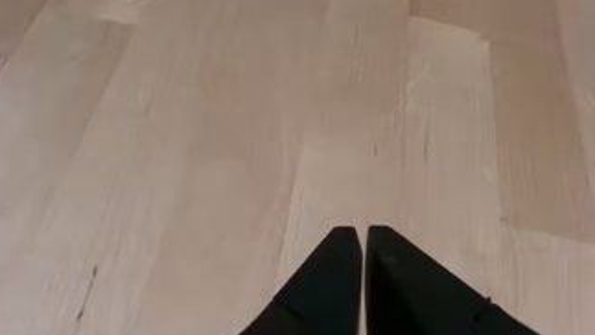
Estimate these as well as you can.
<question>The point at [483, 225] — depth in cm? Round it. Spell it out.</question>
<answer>Twenty-seven centimetres</answer>
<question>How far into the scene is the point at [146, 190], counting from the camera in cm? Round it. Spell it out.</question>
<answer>Twenty-five centimetres</answer>
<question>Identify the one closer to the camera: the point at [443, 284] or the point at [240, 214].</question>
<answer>The point at [443, 284]</answer>
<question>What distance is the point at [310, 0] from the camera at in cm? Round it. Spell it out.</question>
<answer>Thirty-four centimetres</answer>
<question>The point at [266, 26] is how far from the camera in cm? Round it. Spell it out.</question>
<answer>Thirty-two centimetres</answer>
